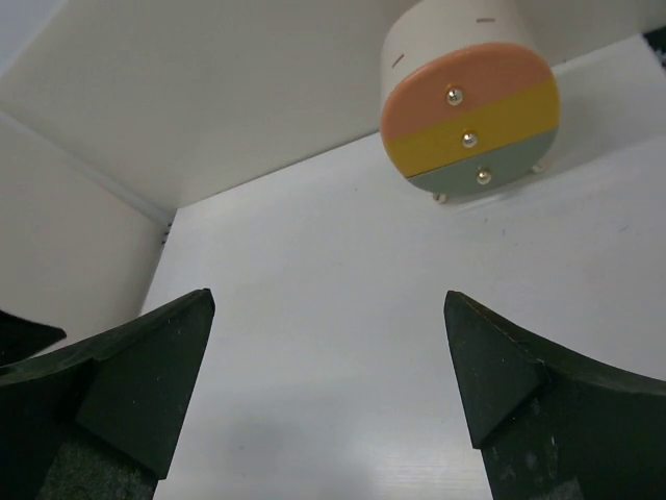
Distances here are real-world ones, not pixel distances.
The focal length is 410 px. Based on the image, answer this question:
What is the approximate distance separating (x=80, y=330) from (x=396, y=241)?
0.731m

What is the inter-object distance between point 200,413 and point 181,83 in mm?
627

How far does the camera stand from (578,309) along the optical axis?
49.7 cm

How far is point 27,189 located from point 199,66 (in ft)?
1.590

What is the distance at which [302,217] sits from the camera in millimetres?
846

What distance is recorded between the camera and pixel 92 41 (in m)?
0.737

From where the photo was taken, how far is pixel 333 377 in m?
0.619

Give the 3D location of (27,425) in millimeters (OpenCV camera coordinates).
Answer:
(-49, 28, 64)

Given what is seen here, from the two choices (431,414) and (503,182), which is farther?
(503,182)

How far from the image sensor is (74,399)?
0.244 feet

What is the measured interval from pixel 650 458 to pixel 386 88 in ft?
1.758

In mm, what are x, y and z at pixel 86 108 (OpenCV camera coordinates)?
(-549, -297, 868)

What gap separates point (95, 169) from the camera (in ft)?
3.379

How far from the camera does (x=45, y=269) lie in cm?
87.1

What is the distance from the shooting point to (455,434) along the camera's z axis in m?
0.494

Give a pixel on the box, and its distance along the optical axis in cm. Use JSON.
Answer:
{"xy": [468, 104], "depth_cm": 50.2}

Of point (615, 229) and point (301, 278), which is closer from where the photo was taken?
point (615, 229)

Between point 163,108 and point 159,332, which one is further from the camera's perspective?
point 163,108
